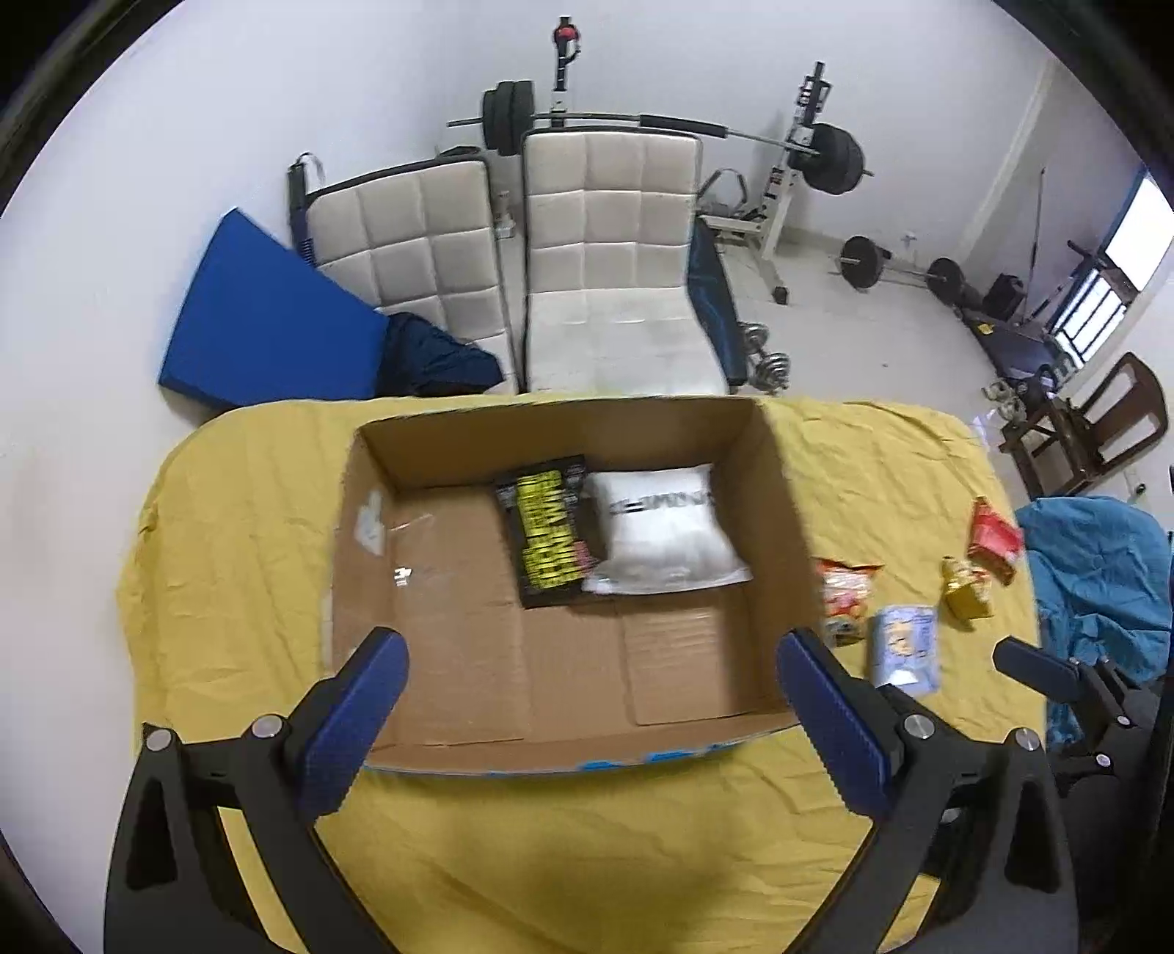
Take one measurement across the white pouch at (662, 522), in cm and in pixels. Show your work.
Physical span ≈ 10.2 cm
Edges: (658, 471), (668, 593)
Span in the image = √((668 − 658)² + (593 − 471)²) = 122 px
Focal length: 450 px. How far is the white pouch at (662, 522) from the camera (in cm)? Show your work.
Distance = focal length × physical span / span in the image = 450 × 10.2 / 122 = 37.6 cm
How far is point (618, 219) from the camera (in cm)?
90.3
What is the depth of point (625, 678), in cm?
35.7
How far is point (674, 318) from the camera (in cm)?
101.6
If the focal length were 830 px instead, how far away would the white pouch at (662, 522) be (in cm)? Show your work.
Distance = focal length × physical span / span in the image = 830 × 10.2 / 122 = 69.4 cm
